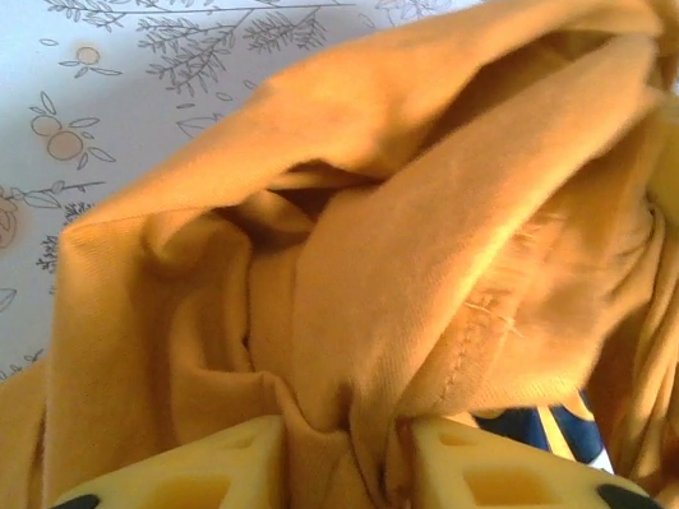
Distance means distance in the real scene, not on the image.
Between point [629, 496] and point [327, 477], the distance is 46 millimetres.
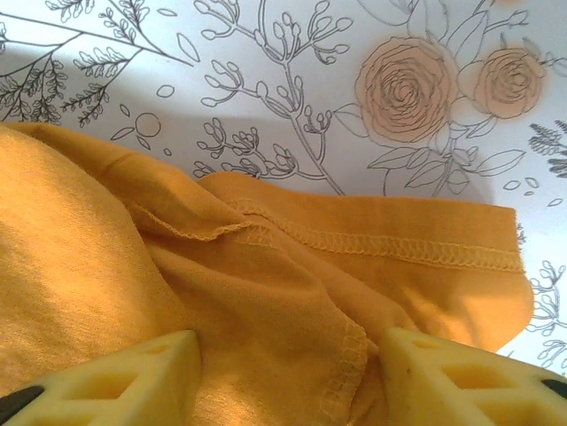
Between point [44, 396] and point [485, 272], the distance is 119 millimetres.
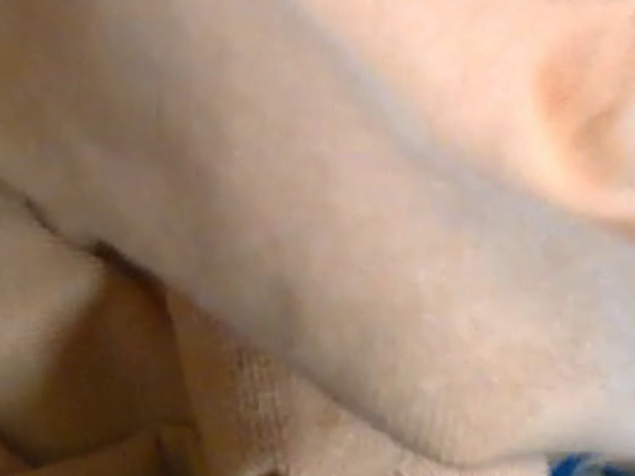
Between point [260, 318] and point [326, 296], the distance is 6 millimetres.
